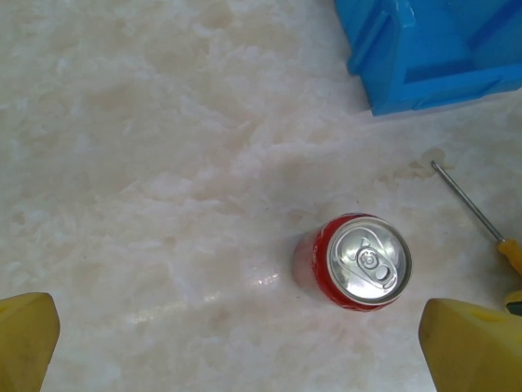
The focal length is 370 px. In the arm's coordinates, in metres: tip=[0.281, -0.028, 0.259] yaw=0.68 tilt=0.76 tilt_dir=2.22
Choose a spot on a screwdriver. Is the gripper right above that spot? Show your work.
Screwdriver: at (489, 225)
Going straight down, the gripper lands at: (229, 302)
Gap right in the picture ≈ 0.249 m
Gap up in the picture ≈ 0.070 m
Picture right, in the arm's axes = (cos(yaw), sin(yaw)) = (cos(0.68), sin(0.68)) = (0.778, 0.629)
Picture up, in the arm's axes = (-sin(yaw), cos(yaw)) = (-0.629, 0.778)
Move = gap right × picture right + gap up × picture up = 0.249 × (0.778, 0.629) + 0.070 × (-0.629, 0.778) = (0.150, 0.211) m
Target = tip + move = (0.281, -0.028) + (0.150, 0.211) = (0.431, 0.183) m
Length of the move = √(0.150² + 0.211²) = 0.259 m
Lined up (within 0.02 m)? 0.259 ≥ 0.02, so no
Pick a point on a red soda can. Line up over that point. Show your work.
Red soda can: at (364, 263)
Going straight down, the gripper lands at: (229, 302)
Gap right in the picture ≈ 0.083 m
Gap up in the picture ≈ 0.024 m
Picture right, in the arm's axes = (cos(yaw), sin(yaw)) = (cos(0.68), sin(0.68)) = (0.778, 0.629)
Picture up, in the arm's axes = (-sin(yaw), cos(yaw)) = (-0.629, 0.778)
Move = gap right × picture right + gap up × picture up = 0.083 × (0.778, 0.629) + 0.024 × (-0.629, 0.778) = (0.049, 0.071) m
Target = tip + move = (0.281, -0.028) + (0.049, 0.071) = (0.330, 0.043) m
Length of the move = √(0.049² + 0.071²) = 0.086 m
Lined up before moving (within 0.02 m)? 0.086 ≥ 0.02, so no
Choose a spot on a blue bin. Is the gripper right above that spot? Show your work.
Blue bin: at (438, 30)
Going straight down, the gripper lands at: (229, 302)
Gap right in the picture ≈ 0.230 m
Gap up in the picture ≈ 0.290 m
Picture right, in the arm's axes = (cos(yaw), sin(yaw)) = (cos(0.68), sin(0.68)) = (0.778, 0.629)
Picture up, in the arm's axes = (-sin(yaw), cos(yaw)) = (-0.629, 0.778)
Move = gap right × picture right + gap up × picture up = 0.230 × (0.778, 0.629) + 0.290 × (-0.629, 0.778) = (-0.003, 0.370) m
Target = tip + move = (0.281, -0.028) + (-0.003, 0.370) = (0.278, 0.342) m
Length of the move = √((-0.003)² + 0.370²) = 0.370 m
Lined up (within 0.02 m)? 0.370 ≥ 0.02, so no
